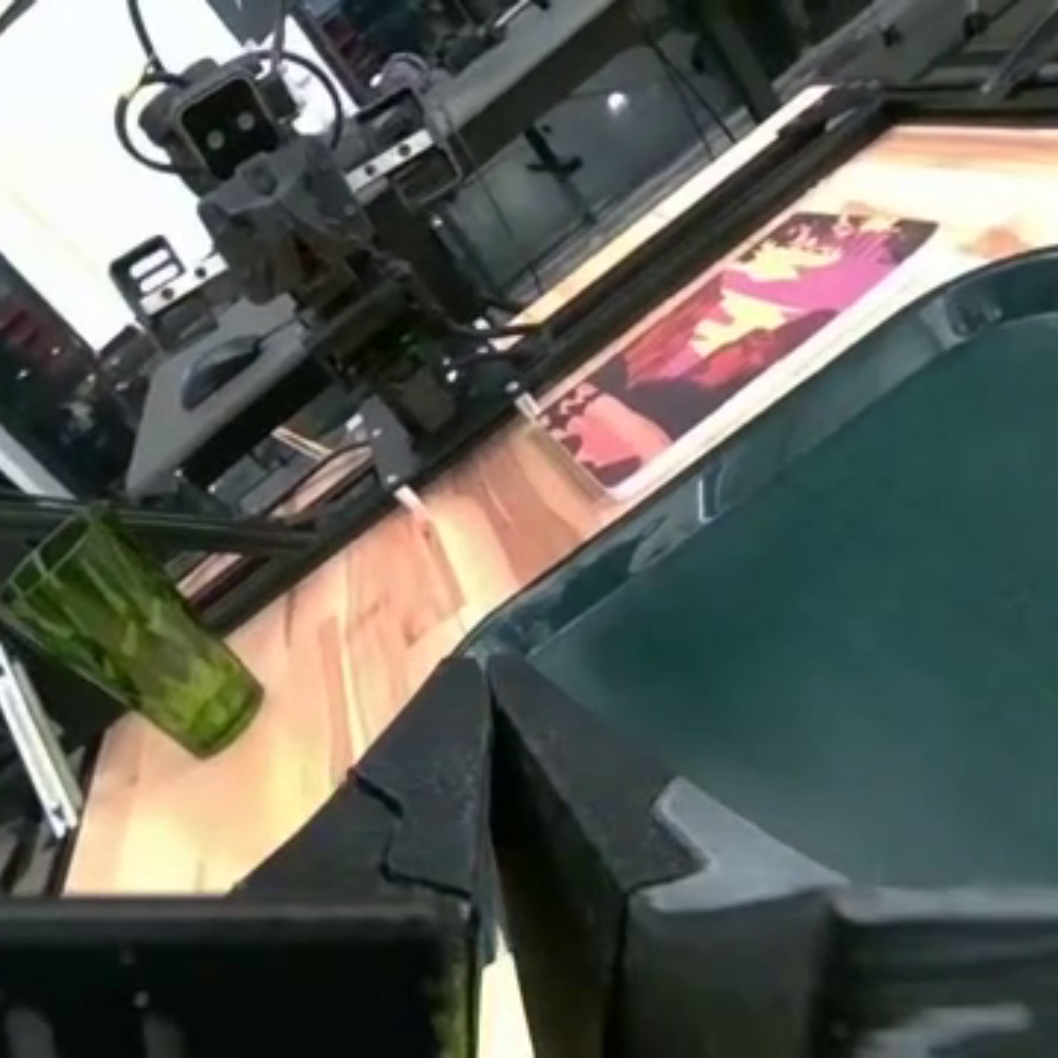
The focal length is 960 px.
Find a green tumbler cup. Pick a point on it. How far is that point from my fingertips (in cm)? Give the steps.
Where the fingertips would meet: pixel (492, 695), depth: about 10.9 cm
Green tumbler cup: pixel (92, 601), depth: about 54.9 cm
Forward = object depth - fingertip depth = 54.9 - 10.9 = 44.0 cm
Right of the fingertips: about -18.7 cm
Down from the fingertips: about 2.1 cm
Total distance = sqrt(forward^2 + right^2 + down^2) = sqrt(44.0^2 + (-18.7)^2 + 2.1^2) = 47.9 cm
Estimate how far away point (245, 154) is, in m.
0.51
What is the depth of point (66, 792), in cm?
66.4
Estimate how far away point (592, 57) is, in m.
0.98
